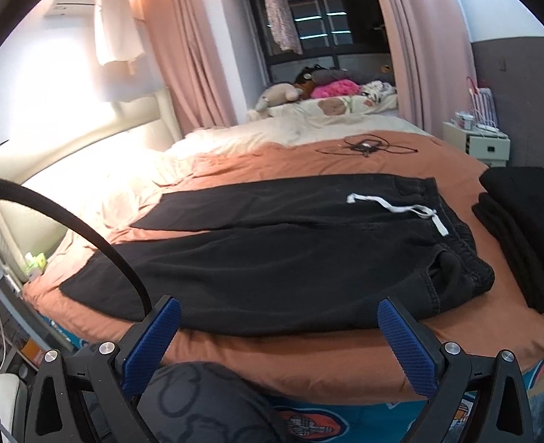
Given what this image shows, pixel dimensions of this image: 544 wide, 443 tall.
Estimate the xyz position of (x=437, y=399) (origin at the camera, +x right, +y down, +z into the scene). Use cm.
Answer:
(4.7, 5.0, 4.2)

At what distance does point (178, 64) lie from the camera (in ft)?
3.928

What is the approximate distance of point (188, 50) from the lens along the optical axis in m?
1.112

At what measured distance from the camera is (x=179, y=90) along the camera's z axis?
1.287 meters

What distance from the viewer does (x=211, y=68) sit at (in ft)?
3.905

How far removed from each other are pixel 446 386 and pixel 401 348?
36 mm

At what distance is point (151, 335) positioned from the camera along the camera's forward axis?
8.2cm

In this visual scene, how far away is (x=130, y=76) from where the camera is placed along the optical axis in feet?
3.588

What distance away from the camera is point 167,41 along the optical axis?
43.01 inches

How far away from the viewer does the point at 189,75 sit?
1.227 m

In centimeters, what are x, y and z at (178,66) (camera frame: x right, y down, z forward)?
(-59.2, -97.6, 120.5)

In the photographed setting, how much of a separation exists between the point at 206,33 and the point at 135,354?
158.7 cm

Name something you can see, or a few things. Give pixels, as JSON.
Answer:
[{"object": "white nightstand", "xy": [477, 144]}, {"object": "pants", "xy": [281, 255]}]

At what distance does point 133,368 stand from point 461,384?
11.1 centimetres
